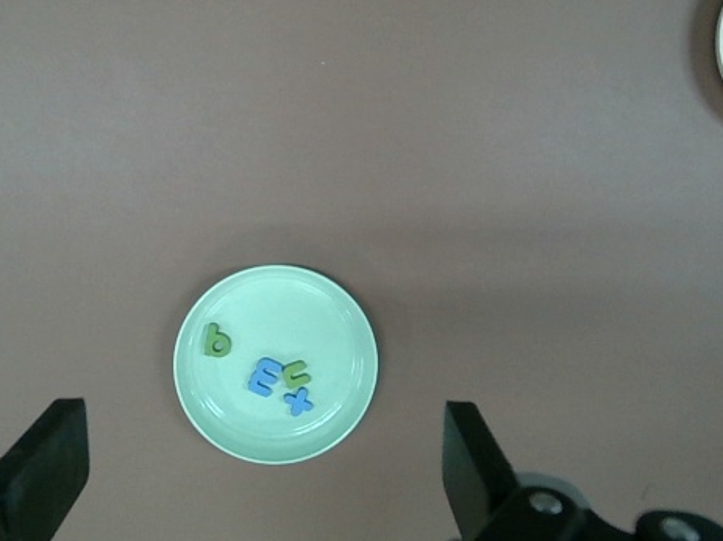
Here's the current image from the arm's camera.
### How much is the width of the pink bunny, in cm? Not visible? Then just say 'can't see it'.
can't see it

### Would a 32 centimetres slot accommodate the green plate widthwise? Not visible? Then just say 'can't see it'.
yes

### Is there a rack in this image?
no

